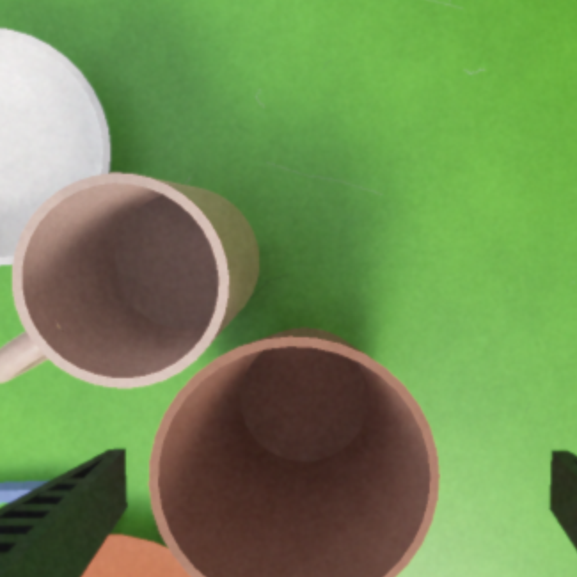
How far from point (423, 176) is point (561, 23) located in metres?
0.089

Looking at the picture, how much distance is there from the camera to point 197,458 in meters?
0.253

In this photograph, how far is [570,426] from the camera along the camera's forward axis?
307 mm

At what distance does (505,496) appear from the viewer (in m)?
0.312

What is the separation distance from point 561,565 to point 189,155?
0.843 feet

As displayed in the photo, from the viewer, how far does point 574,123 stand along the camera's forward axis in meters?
0.292

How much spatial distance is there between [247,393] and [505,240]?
5.31 inches

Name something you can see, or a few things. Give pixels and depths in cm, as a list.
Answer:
- mug (126, 279): 30.7 cm
- cup (293, 476): 29.8 cm

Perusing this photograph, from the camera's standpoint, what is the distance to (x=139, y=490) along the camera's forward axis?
322 mm

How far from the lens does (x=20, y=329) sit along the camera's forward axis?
0.316 metres

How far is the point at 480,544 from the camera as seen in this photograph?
315mm

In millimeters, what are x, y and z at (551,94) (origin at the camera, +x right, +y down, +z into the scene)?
(116, -85, 291)

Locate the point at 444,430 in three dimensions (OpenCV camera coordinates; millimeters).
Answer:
(72, 66, 310)

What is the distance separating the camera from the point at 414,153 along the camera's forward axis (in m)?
0.298
